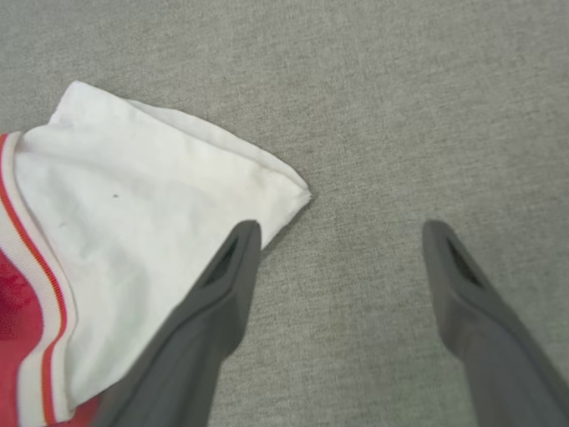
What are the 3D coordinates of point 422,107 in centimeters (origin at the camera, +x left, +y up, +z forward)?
(-6.0, 4.6, 17.1)

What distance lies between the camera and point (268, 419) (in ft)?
0.535

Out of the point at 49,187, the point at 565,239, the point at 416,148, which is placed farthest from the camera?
the point at 49,187

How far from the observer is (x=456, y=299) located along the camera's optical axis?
0.079 meters

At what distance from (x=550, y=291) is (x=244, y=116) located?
0.488ft

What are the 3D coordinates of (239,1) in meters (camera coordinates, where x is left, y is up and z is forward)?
(0.024, 0.112, 0.218)

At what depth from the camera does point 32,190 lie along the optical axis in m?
0.194

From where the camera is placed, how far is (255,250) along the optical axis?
0.100m

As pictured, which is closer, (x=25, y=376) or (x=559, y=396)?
(x=559, y=396)

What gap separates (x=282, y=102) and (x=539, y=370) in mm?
156

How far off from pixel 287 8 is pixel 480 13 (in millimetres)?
93

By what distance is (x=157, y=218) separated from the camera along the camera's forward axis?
0.186 m

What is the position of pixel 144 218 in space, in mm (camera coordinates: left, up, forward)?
(60, -2, 187)

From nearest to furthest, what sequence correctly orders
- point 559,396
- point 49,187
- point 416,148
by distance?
point 559,396, point 416,148, point 49,187

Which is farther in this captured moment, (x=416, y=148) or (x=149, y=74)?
(x=149, y=74)

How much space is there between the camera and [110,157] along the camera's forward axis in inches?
7.92

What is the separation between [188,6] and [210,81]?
0.055 m

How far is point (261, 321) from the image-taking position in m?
0.171

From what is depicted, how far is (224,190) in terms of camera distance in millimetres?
183

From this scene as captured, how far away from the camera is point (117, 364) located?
17.2cm

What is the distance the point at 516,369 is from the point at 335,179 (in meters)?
0.120

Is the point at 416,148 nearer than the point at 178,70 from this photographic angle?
Yes
